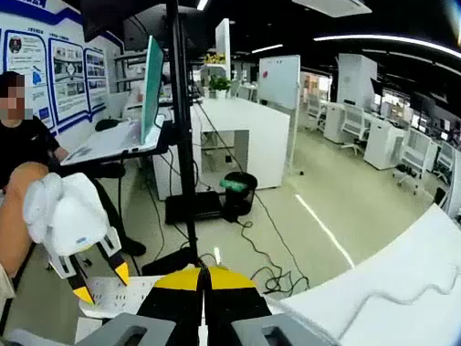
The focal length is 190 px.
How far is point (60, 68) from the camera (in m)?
1.524
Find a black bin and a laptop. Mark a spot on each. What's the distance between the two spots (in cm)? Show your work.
Black bin: at (237, 201), depth: about 150.0 cm
Laptop: at (136, 136), depth: about 48.8 cm
Offset across the image: about 53.1 cm
Depth offset = 150.0 - 48.8 = 101.2 cm
Total distance = sqrt(offset across the image^2 + depth offset^2) = sqrt(53.1^2 + 101.2^2) = 114.3 cm
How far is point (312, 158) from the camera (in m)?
2.514
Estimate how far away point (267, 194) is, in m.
1.775
